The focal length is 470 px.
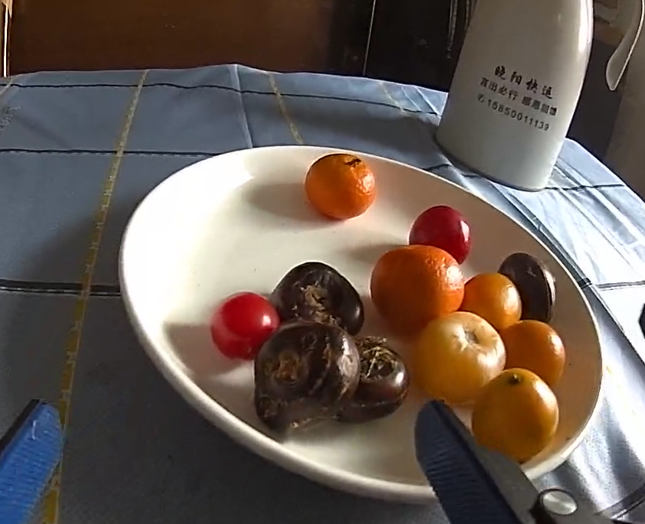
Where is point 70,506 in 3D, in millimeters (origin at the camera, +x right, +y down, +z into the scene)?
(-87, 89, 135)

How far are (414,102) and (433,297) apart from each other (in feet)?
1.49

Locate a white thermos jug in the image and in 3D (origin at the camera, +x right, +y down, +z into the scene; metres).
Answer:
(526, 66), at (0.203, -0.186, 0.397)

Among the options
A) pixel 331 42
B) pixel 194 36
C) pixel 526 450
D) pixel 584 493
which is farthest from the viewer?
pixel 331 42

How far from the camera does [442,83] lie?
1.18 metres

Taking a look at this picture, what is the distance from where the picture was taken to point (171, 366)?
0.15 meters

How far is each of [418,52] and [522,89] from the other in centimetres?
80.0

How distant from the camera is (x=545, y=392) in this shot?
0.17m

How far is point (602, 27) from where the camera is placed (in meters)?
1.22

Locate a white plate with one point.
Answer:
(212, 203)

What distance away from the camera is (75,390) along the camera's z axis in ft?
0.57

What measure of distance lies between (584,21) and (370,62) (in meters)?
0.78

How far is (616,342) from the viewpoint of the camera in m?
0.29

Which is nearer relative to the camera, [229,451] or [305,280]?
[229,451]

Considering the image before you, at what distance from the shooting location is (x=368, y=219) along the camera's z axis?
0.32 meters

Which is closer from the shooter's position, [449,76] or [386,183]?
[386,183]

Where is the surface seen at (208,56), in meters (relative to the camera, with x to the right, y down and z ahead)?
(-0.260, -0.502, 1.046)

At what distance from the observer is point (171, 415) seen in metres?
0.18

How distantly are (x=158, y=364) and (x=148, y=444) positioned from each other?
41 mm
